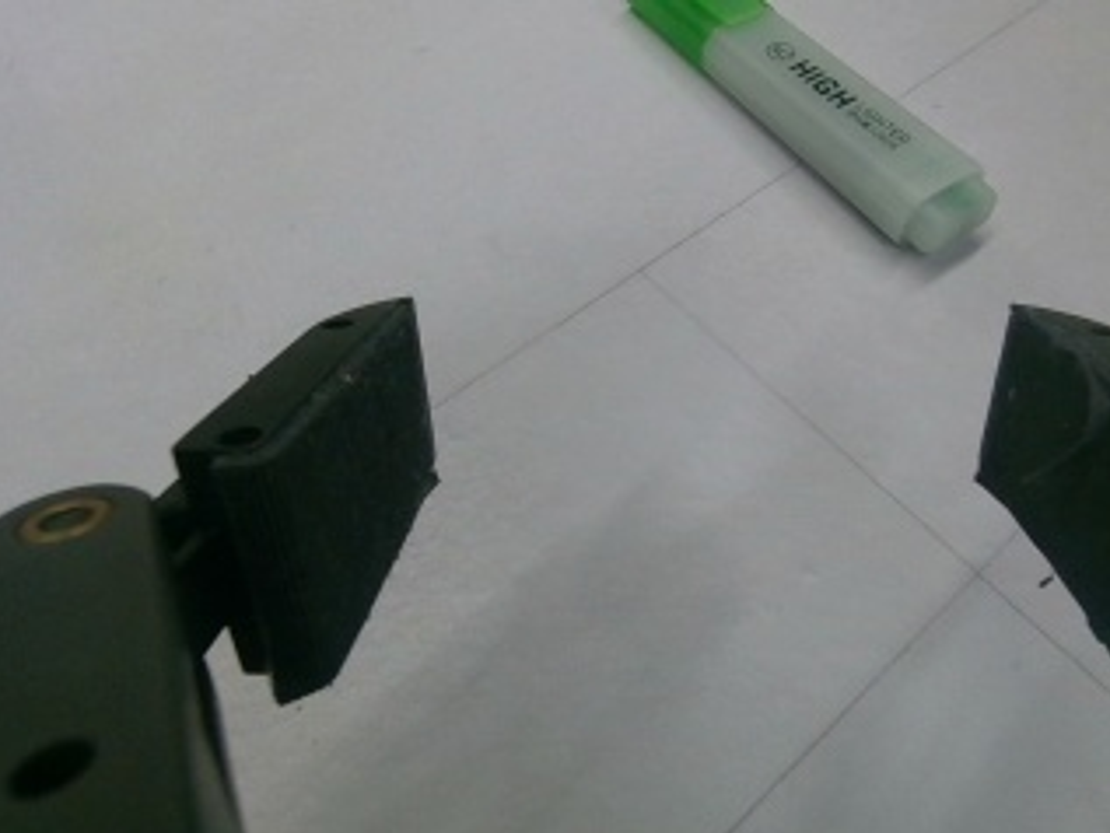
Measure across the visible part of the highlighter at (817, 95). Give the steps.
Real size ≈ 2.4 cm
Edges: (781, 145), (842, 64)
Size in the image = √((842 − 781)² + (145 − 64)²) = 101 px
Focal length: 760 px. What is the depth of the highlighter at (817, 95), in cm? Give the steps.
Distance = focal length × real size / size in the image = 760 × 2.4 / 101 = 18.1 cm
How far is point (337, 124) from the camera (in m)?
0.194
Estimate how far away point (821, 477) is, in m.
0.144
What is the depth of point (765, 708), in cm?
12.3
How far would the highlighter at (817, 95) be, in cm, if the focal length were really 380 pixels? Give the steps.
Distance = focal length × real size / size in the image = 380 × 2.4 / 101 = 9.0 cm
